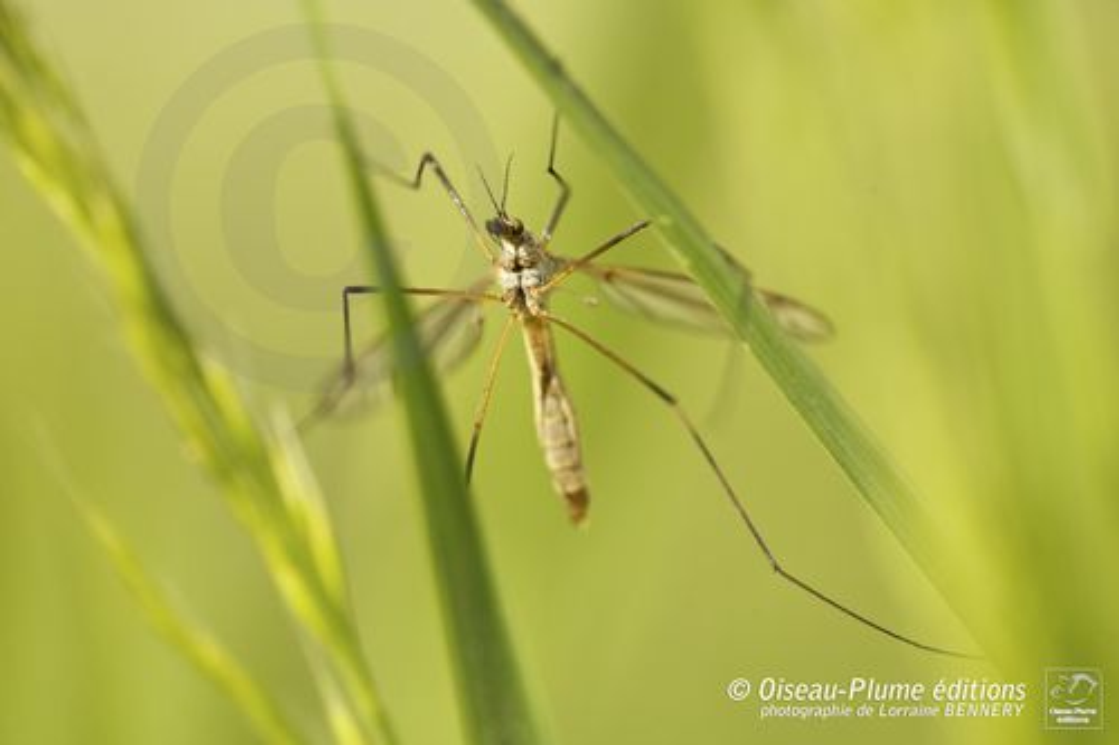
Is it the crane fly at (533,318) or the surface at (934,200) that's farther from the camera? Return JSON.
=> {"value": "crane fly at (533,318)"}
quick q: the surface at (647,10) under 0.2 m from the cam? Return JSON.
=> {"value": true}
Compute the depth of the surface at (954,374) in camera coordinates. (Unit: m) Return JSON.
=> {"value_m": 0.109}
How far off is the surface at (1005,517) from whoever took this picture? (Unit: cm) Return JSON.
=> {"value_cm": 9.8}
